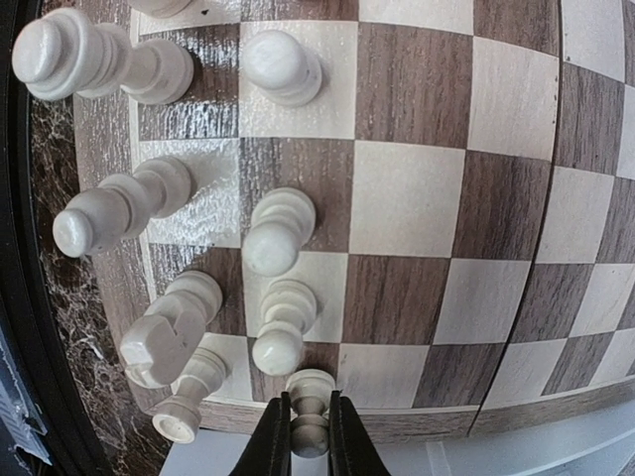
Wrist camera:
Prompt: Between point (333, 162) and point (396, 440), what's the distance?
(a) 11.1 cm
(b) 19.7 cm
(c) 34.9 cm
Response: a

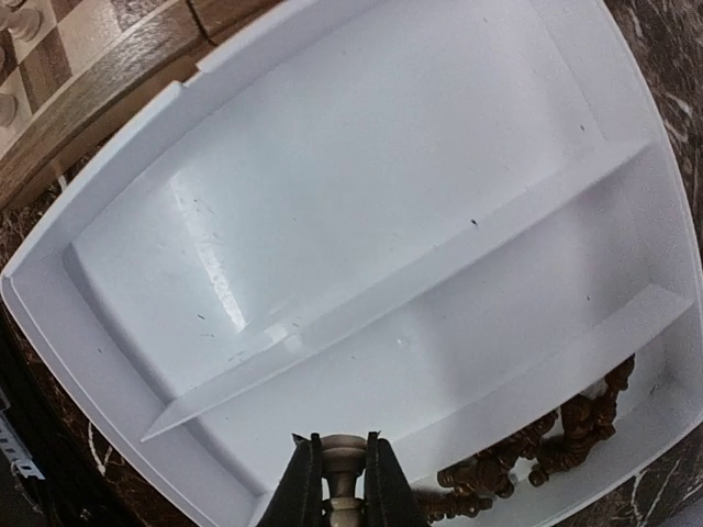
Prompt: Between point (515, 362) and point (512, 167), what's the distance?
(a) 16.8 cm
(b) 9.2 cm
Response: b

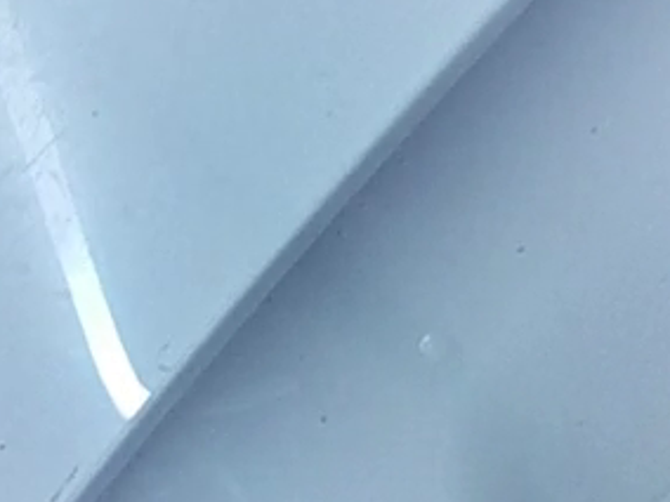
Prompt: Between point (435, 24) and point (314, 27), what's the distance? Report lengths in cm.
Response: 2.0 cm

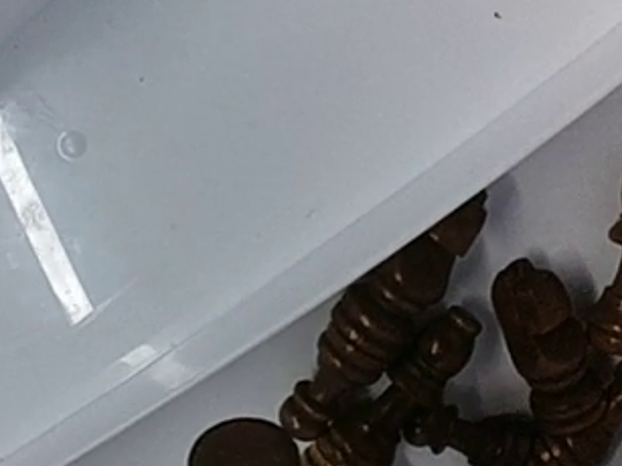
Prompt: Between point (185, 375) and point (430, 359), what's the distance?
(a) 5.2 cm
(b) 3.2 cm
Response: a

